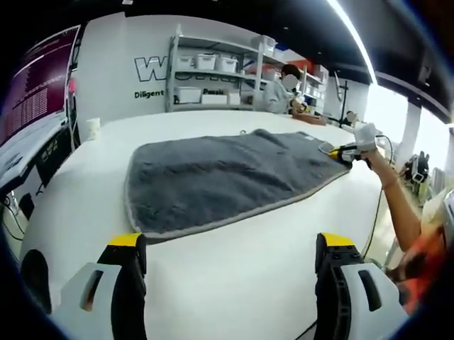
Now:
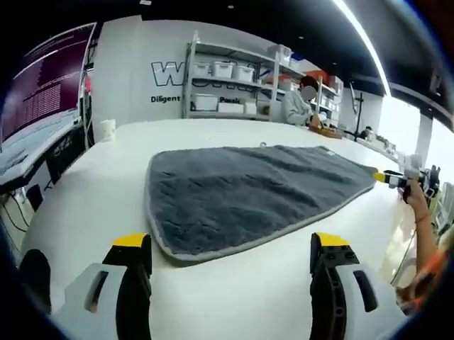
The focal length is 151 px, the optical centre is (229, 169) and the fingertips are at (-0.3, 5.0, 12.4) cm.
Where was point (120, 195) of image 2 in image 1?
[104, 187]
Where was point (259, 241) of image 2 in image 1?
[224, 221]
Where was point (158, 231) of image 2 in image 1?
[132, 213]
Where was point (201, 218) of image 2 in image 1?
[172, 201]
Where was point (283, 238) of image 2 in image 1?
[249, 220]
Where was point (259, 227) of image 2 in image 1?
[226, 209]
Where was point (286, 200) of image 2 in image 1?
[259, 184]
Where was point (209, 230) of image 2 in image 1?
[177, 211]
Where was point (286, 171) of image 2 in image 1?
[262, 156]
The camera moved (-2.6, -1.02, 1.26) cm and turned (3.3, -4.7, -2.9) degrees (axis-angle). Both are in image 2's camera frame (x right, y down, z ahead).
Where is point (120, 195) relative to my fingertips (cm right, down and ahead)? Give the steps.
Match in image 1: (104, 187)
Lens distortion: too large to triangulate
Estimated depth ≈ 19.9 cm
Right of the camera ≈ -18.0 cm
Down from the camera ≈ 4.3 cm
Offset = (right, down, depth) − fingertips = (-18.0, 4.3, 19.9) − (-0.3, 5.0, 12.4) = (-17.7, -0.7, 7.5) cm
If I closed now, would that point be between the fingertips? no
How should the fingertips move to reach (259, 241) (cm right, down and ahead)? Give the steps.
Match in image 1: (224, 221)
Lens distortion: too large to triangulate
Estimated depth ≈ 15.7 cm
Right of the camera ≈ 3.5 cm
Down from the camera ≈ 8.2 cm
Offset = (right, down, depth) − fingertips = (3.5, 8.2, 15.7) − (-0.3, 5.0, 12.4) = (3.8, 3.2, 3.3) cm
If I closed now, would that point be between the fingertips? no
